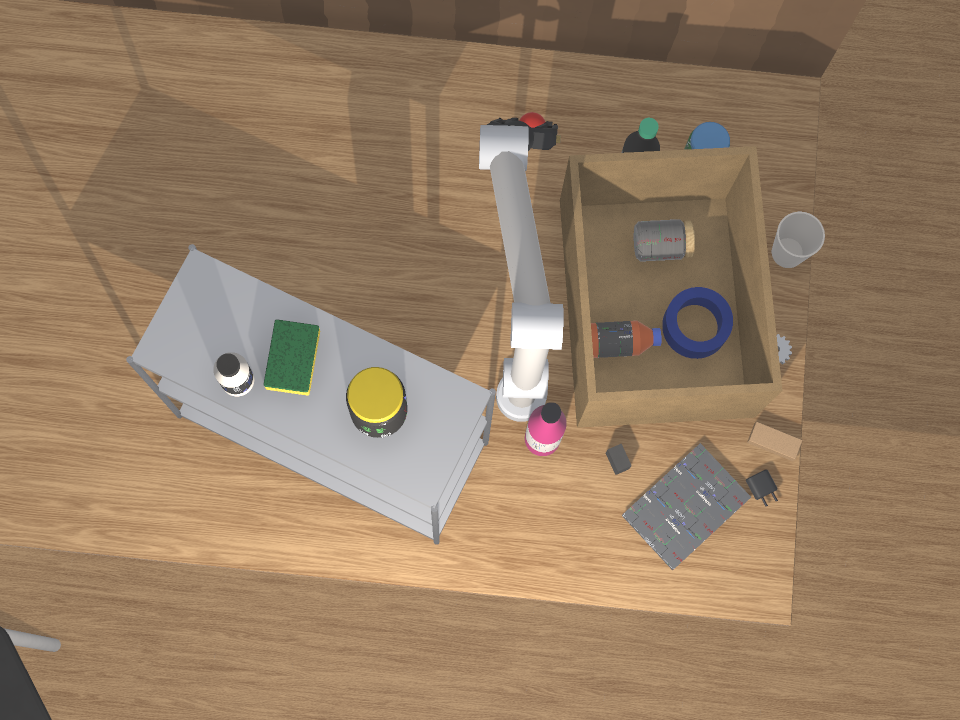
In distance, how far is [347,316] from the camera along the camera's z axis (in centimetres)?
262.1

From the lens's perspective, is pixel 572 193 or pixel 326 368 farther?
pixel 572 193

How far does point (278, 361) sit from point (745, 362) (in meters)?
0.84

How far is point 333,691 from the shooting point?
3302 mm

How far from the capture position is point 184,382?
216.7 centimetres

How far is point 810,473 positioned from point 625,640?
556mm

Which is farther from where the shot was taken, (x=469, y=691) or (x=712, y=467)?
(x=469, y=691)

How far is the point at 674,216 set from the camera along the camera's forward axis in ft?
8.76

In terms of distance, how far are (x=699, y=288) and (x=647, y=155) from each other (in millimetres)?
263

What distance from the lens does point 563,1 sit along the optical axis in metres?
2.60

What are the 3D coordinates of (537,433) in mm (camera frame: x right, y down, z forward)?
(90, 115, 2429)

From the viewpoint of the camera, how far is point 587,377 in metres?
2.38

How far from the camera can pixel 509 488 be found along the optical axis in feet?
8.40

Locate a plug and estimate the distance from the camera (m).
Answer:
[762, 485], 2.548 m

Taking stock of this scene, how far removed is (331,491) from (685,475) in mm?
585

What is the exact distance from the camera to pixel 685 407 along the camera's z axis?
8.095ft

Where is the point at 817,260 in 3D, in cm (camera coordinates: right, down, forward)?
(77.3, -22.8, 354.1)

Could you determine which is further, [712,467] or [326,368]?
[712,467]
